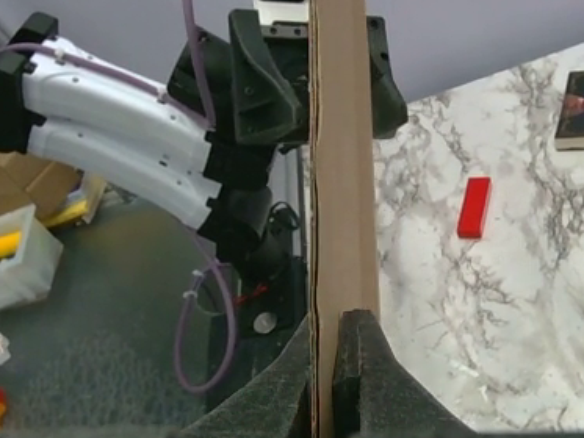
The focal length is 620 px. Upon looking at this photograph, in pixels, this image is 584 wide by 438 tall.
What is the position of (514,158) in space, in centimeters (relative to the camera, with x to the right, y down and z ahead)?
(28.2, -7.7, 75.7)

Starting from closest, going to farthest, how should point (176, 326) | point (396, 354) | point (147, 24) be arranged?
point (396, 354) < point (176, 326) < point (147, 24)

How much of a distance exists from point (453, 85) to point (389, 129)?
1.773ft

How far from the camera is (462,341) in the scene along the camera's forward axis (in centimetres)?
62.1

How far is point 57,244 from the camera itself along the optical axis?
1019 mm

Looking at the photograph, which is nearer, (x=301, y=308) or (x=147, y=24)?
(x=301, y=308)

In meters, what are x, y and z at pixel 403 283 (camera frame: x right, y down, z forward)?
(0.129, 0.075, 0.704)

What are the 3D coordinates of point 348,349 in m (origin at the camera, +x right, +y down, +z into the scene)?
(0.010, 0.024, 0.110)

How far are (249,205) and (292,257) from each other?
0.127 meters

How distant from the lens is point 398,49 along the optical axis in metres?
0.906

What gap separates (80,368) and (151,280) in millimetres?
146

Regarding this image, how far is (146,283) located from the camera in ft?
2.939

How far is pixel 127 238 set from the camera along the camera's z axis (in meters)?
0.988

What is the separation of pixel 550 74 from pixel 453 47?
0.150m

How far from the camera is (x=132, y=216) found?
1.021 m

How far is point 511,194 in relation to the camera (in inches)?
28.38

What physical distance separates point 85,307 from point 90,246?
0.128m

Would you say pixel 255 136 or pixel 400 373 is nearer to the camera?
pixel 400 373

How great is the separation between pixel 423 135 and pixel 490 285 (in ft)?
0.930

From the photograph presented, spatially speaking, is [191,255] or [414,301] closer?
[414,301]

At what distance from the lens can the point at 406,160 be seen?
840 mm

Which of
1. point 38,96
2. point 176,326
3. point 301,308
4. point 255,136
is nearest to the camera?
point 255,136

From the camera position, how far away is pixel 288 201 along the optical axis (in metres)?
0.887
